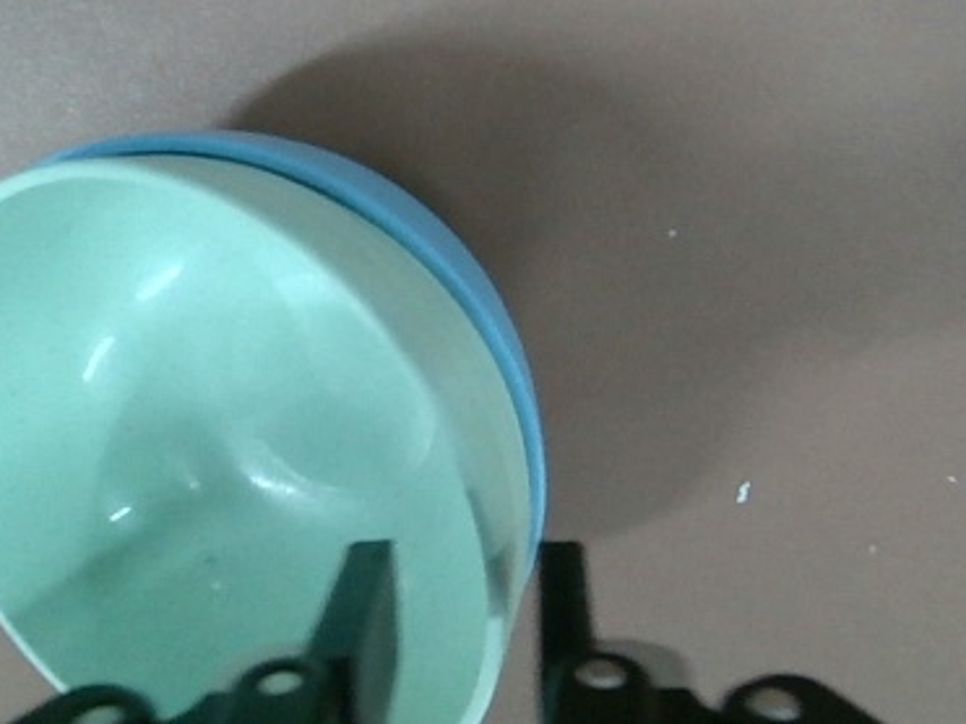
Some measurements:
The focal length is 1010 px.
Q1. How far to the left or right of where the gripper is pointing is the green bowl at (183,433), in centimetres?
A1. 6.8 centimetres to the left.

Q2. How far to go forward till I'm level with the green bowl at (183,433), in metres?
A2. 0.070 metres.

